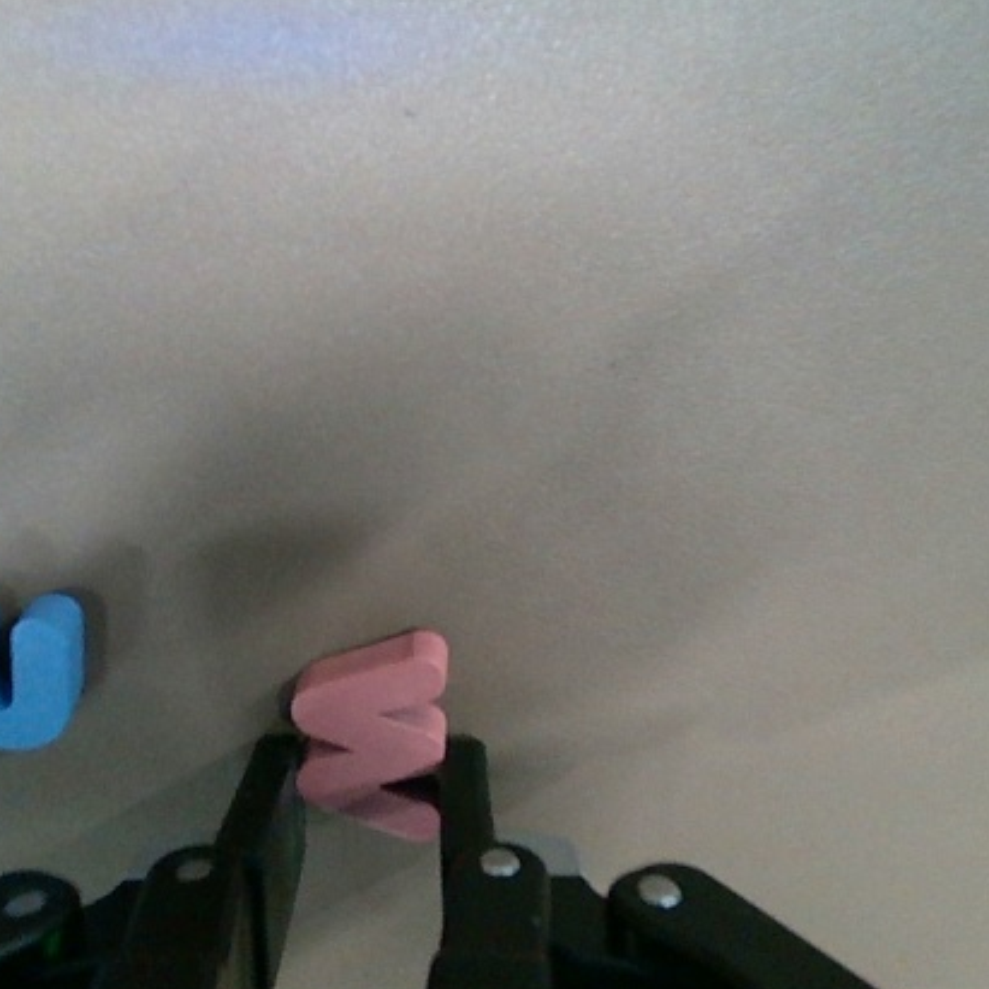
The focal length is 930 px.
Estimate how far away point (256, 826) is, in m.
0.130
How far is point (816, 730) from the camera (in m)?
0.163
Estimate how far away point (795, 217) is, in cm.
13.1
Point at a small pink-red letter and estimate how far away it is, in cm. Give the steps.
Pixel: (371, 732)
Opposite edges: (298, 732), (445, 736)
Size in pixels = √((445 − 298)² + (736 − 732)²) = 147 px
Physical size ≈ 2.3 cm
Distance = focal length × physical size ÷ size in pixels = 930 × 2.3 ÷ 147 = 14.6 cm
